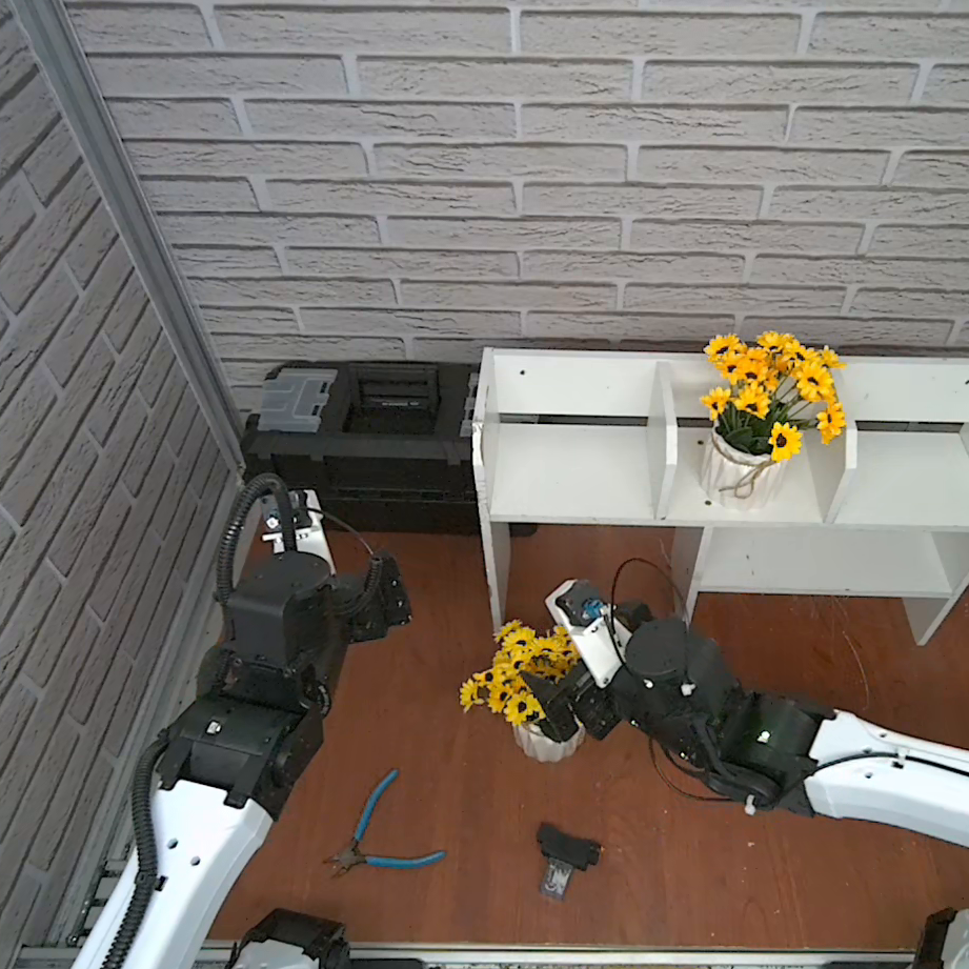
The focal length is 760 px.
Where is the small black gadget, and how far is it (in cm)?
(564, 856), 83.5 cm
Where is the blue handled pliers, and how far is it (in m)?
(354, 858), 0.840 m
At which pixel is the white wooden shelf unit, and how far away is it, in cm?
(930, 457), 90.2 cm
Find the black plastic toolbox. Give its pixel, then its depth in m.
(372, 446), 1.010 m
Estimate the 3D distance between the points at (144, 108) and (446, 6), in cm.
36.8
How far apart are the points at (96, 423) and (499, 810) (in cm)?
64.7
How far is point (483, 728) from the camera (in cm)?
94.2
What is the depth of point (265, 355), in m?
1.136
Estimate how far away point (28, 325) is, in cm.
77.2
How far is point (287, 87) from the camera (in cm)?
84.7
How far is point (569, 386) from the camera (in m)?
0.866
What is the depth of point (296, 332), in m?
1.113
